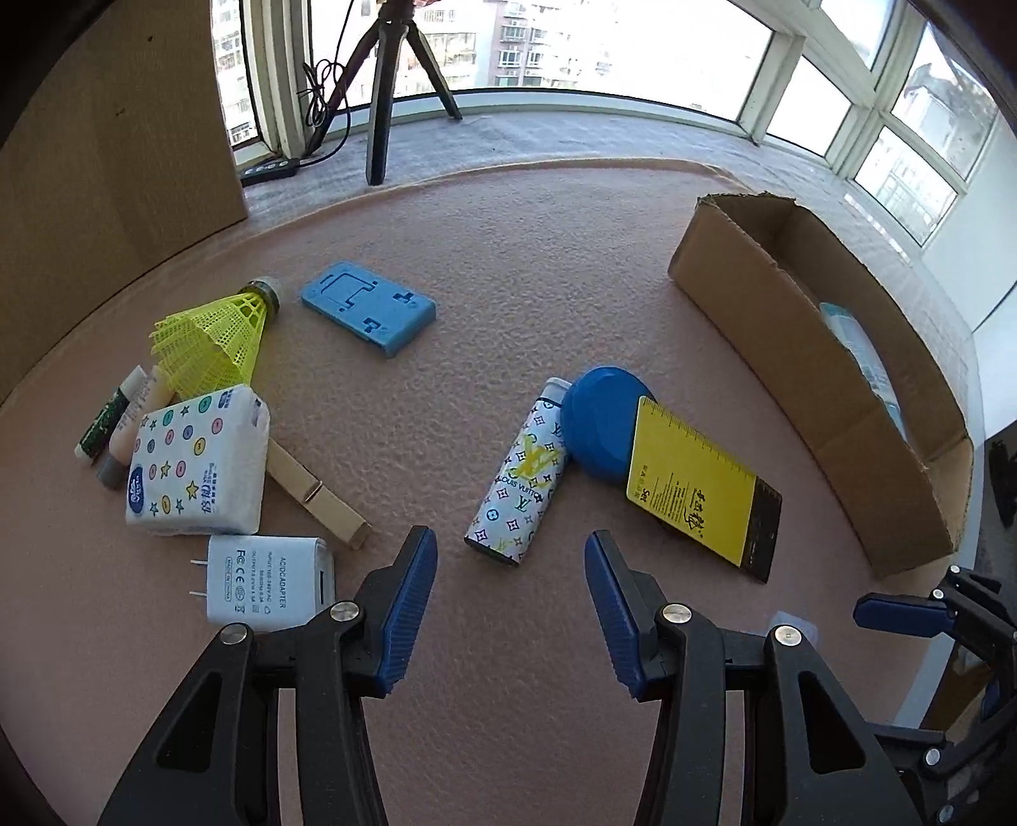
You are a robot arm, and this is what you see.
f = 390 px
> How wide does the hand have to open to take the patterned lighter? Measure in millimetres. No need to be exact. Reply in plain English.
About 22 mm.
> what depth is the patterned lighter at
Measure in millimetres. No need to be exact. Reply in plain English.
147 mm, roughly.
